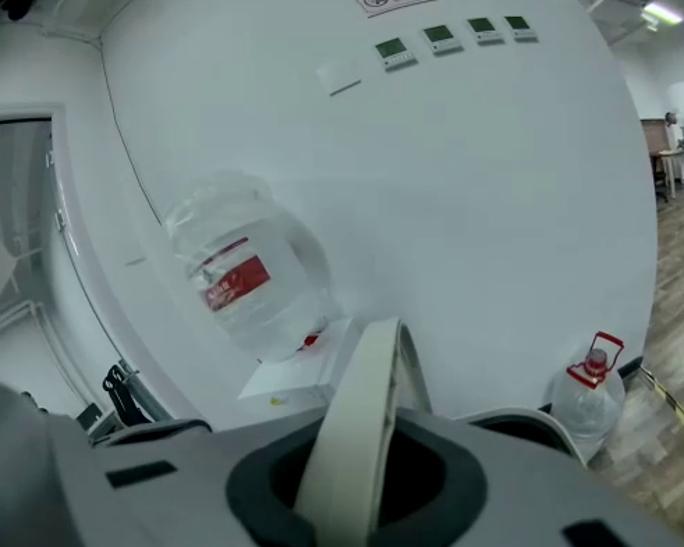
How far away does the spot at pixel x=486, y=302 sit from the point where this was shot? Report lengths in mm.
498 mm.
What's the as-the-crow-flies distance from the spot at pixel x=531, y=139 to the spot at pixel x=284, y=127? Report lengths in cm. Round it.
61 cm.
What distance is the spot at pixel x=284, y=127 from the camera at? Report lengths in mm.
505 mm.
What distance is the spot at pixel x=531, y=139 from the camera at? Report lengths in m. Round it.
0.36 m.
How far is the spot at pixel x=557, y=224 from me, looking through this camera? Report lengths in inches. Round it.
15 in.
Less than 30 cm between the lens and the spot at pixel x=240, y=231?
No.
